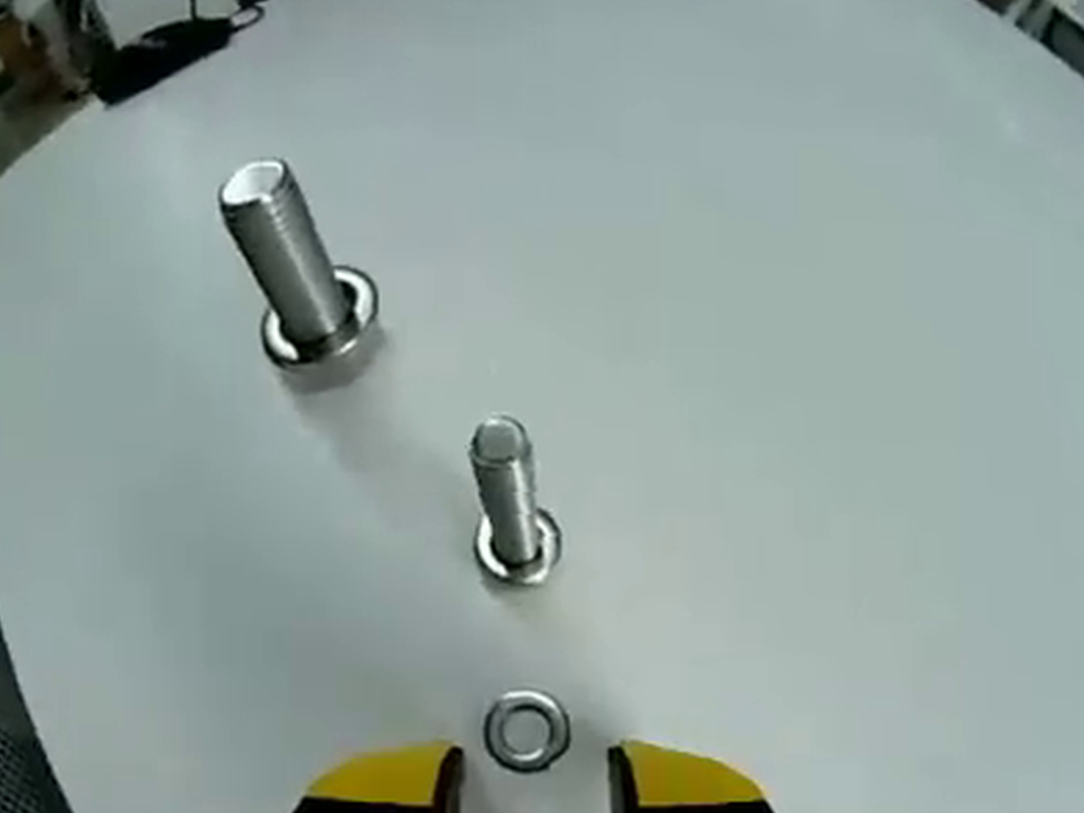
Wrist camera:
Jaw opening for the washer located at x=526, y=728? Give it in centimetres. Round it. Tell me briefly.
I'd estimate 2 centimeters.
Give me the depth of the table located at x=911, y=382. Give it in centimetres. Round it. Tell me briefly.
The depth is 16 centimeters.
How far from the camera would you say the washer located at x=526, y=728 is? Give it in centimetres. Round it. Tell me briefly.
Somewhere near 13 centimeters.
